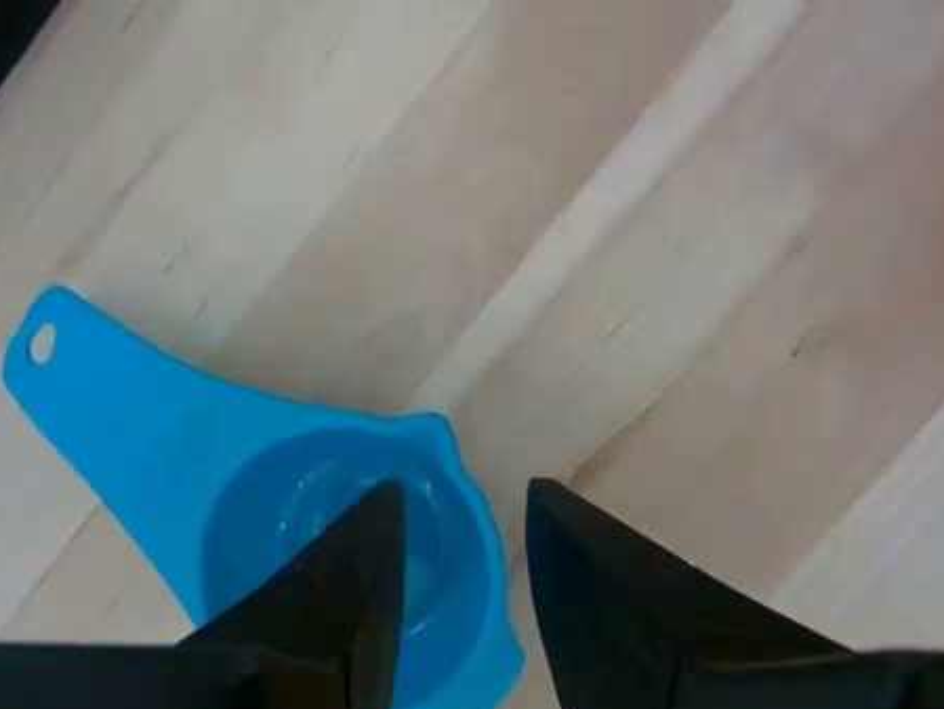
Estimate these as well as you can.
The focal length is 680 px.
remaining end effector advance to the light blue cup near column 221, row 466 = 3.6 cm
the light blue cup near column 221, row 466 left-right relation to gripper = left
